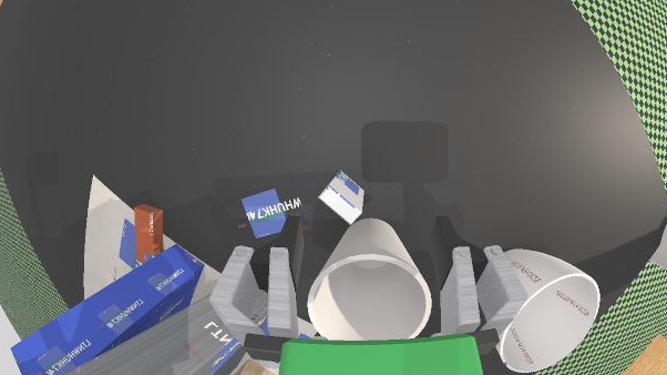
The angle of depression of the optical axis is 77 deg.
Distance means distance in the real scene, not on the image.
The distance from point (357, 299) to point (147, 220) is 207 mm.
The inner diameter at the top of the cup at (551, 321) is 83 mm.
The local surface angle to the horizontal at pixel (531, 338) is 82 deg.
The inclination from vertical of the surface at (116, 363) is 0 deg.
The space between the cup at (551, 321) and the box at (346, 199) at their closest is 118 mm.
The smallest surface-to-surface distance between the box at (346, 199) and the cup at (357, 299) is 10 mm.
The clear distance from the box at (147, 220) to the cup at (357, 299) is 177 mm.
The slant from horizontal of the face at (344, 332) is 84 deg.
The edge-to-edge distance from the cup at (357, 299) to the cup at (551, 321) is 62 mm.
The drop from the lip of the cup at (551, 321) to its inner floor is 78 mm.
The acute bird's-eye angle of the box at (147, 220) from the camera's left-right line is 80 deg.
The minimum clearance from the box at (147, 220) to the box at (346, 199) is 174 mm.
